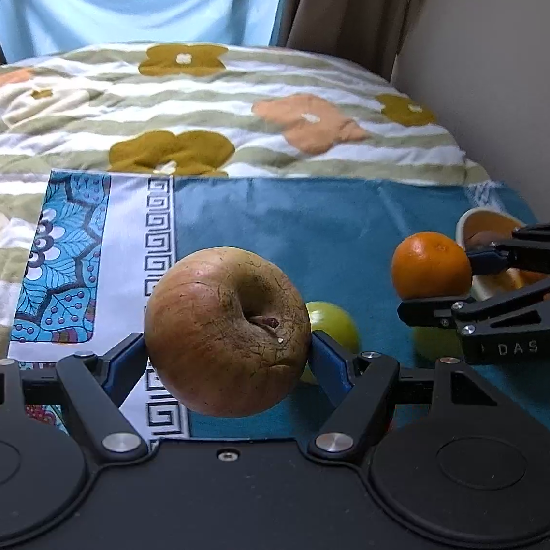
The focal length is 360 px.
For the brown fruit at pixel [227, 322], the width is 6.2 centimeters.
